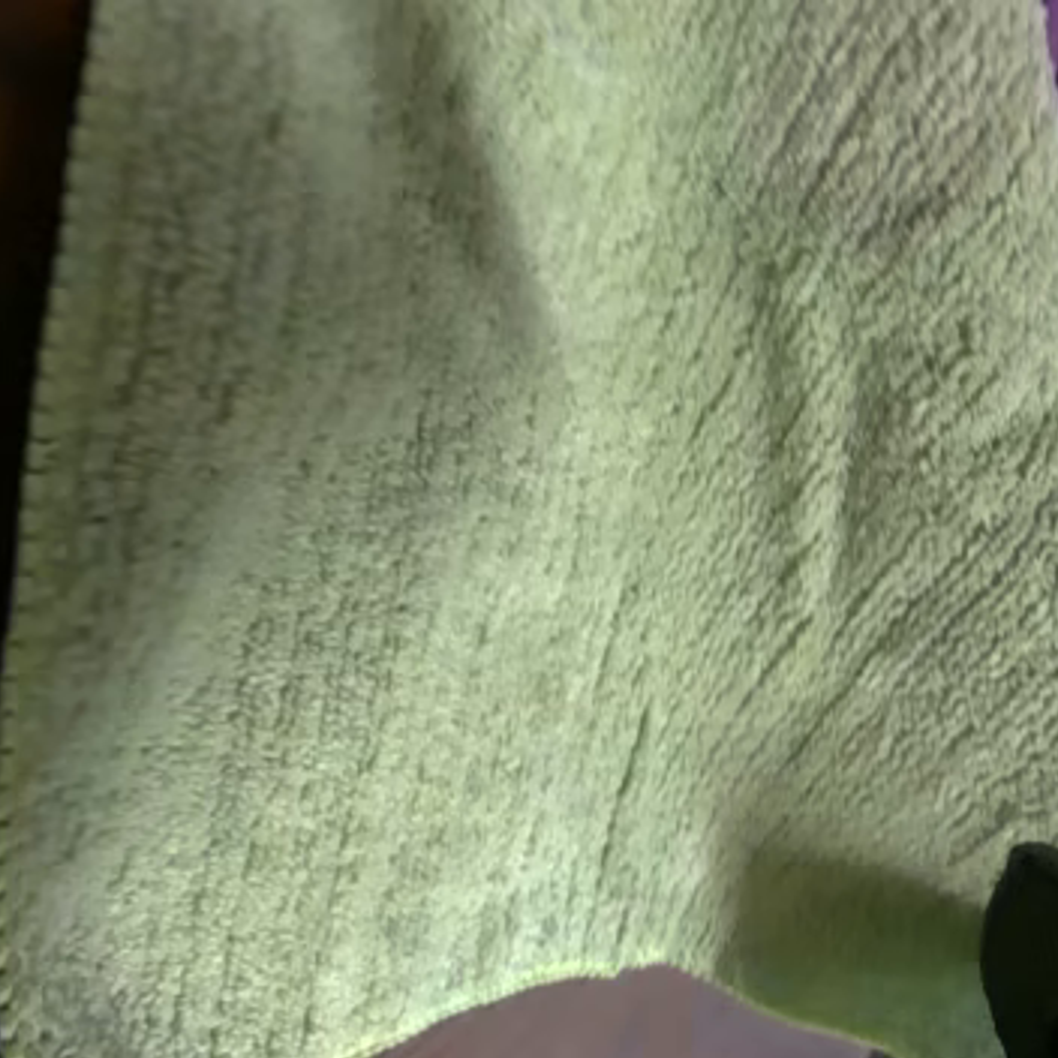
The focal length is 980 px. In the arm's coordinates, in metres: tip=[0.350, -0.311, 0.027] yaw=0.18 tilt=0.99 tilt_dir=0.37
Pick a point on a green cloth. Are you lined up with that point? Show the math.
Green cloth: pixel (590, 620)
Where the gripper would land, going straight down: (220, 769)
Gap right in the picture ≈ 0.081 m
Gap up in the picture ≈ -0.007 m (measured in the arm's xy plane; from this camera angle, the point appears above the landing spot)
Picture right, in the arm's axes = (cos(yaw), sin(yaw)) = (cos(0.18), sin(0.18)) = (0.984, 0.179)
Picture up, in the arm's axes = (-sin(yaw), cos(yaw)) = (-0.179, 0.984)
Move = gap right × picture right + gap up × picture up = 0.081 × (0.984, 0.179) + (-0.007) × (-0.179, 0.984) = (0.081, 0.008) m
New position = tip + move = (0.350, -0.311) + (0.081, 0.008) = (0.431, -0.303) m
Distance to move = √(0.081² + 0.008²) = 0.081 m
Lined up (within 0.02 m)? 0.081 ≥ 0.02, so no
